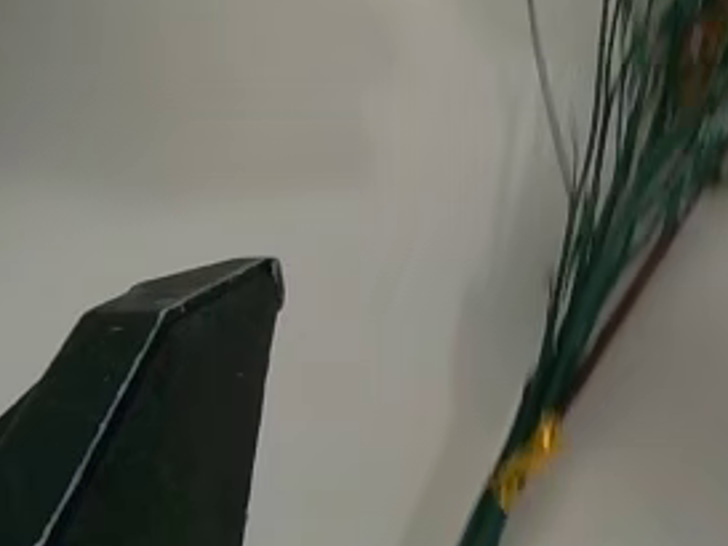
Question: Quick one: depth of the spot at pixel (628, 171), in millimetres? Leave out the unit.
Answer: 196

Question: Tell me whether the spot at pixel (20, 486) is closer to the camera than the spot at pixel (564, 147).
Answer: Yes

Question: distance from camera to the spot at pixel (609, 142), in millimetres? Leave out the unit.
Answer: 199

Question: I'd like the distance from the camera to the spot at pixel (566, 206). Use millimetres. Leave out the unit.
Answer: 198

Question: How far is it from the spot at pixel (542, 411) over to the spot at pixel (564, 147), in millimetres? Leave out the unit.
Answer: 51

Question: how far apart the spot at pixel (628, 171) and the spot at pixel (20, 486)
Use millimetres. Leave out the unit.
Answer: 151

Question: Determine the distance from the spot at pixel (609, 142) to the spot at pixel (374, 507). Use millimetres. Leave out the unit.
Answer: 81

